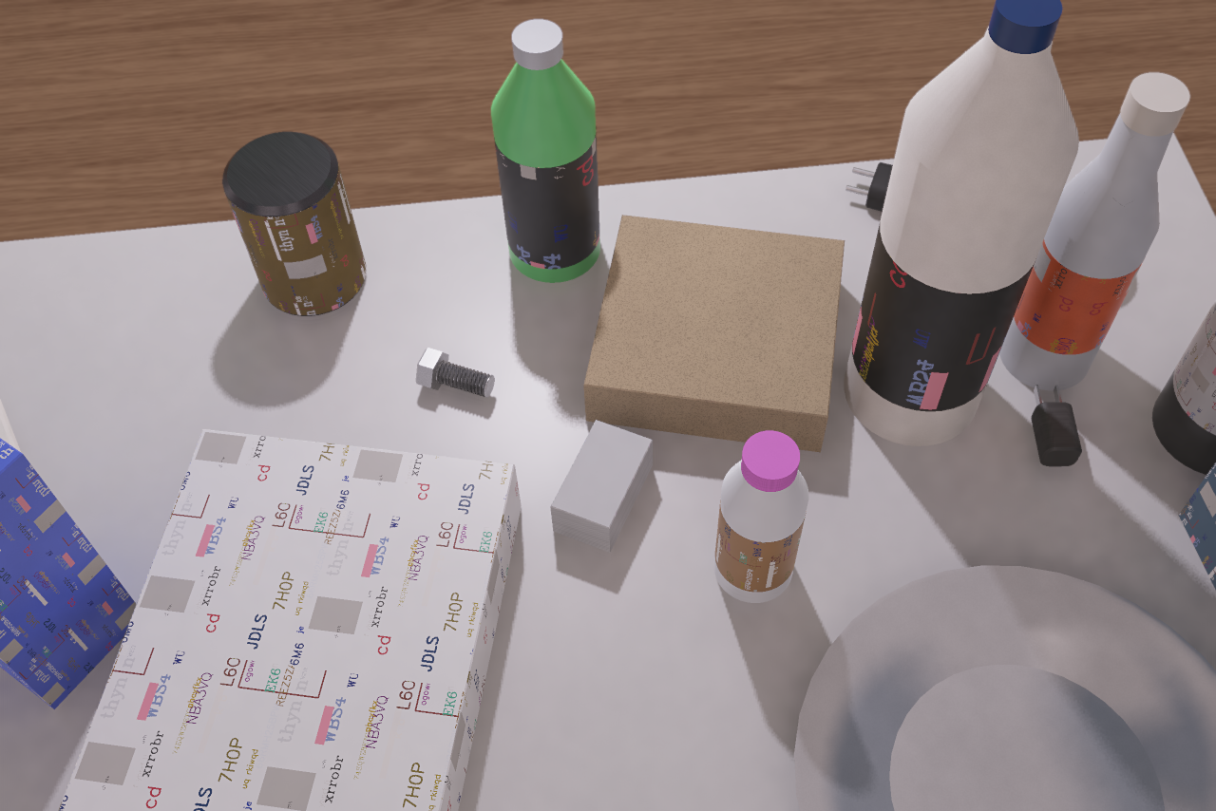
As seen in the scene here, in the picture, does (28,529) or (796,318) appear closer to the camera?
(28,529)

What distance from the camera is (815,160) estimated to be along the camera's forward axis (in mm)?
2185

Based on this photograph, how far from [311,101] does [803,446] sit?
5.601ft

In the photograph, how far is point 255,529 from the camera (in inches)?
29.19

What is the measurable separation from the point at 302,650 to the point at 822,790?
289 mm

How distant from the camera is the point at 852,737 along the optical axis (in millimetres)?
707

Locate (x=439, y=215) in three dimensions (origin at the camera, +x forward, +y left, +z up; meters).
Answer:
(0.944, 0.124, 0.140)

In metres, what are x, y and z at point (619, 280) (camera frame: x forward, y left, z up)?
(0.851, -0.008, 0.083)

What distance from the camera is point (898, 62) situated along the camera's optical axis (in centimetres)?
231.6

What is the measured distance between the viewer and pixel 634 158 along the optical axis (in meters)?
2.20

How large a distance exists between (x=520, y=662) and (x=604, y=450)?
138 mm

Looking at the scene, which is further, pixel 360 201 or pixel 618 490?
pixel 360 201

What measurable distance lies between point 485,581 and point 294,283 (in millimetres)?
268

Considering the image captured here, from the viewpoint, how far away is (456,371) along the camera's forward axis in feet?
2.76

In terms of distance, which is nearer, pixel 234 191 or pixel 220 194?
pixel 234 191

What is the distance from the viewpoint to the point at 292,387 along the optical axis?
86.0 cm

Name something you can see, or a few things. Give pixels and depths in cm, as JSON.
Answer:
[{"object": "plug", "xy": [1055, 431], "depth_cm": 80.2}, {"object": "bottle", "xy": [761, 518], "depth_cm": 68.7}]

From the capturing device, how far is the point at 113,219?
214.2cm
